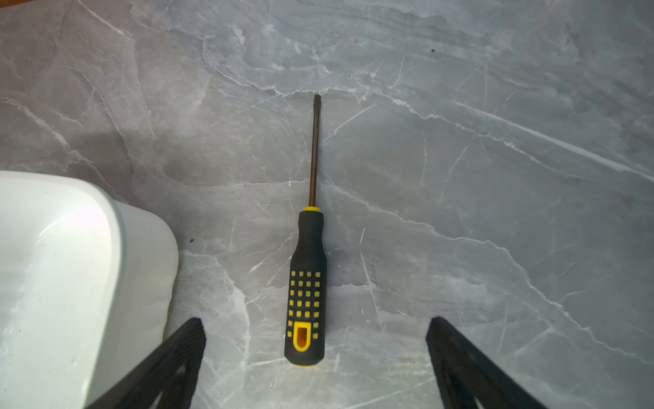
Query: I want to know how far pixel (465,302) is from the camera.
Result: 158 millimeters
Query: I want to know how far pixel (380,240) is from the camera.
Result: 173 millimeters
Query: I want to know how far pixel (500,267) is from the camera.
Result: 160 millimeters
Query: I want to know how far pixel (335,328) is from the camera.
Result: 165 millimeters
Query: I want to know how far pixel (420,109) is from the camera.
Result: 191 millimeters
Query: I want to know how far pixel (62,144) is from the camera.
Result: 230 millimeters
